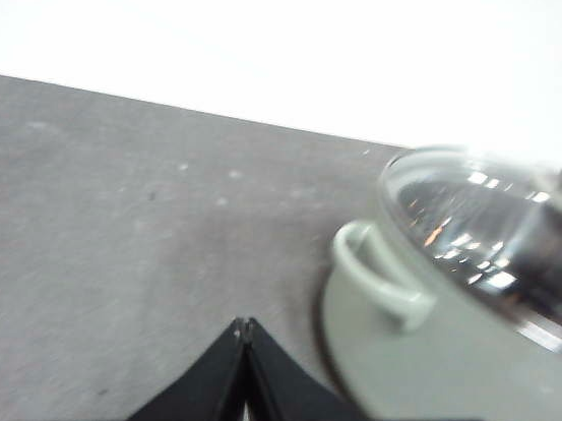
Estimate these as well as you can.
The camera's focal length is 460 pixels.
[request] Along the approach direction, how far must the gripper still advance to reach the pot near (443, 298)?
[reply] about 11.3cm
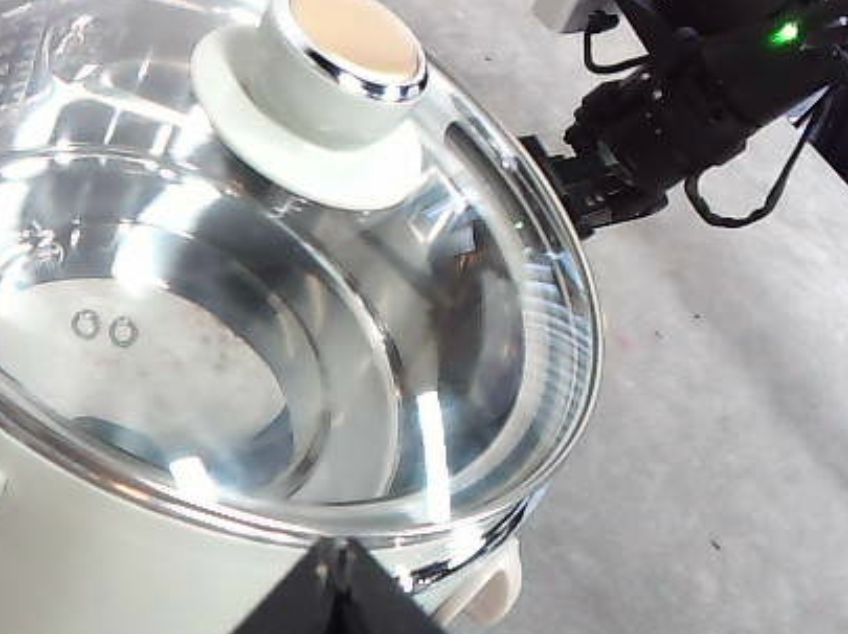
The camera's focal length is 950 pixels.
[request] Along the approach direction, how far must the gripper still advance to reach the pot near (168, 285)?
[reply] about 29.4cm
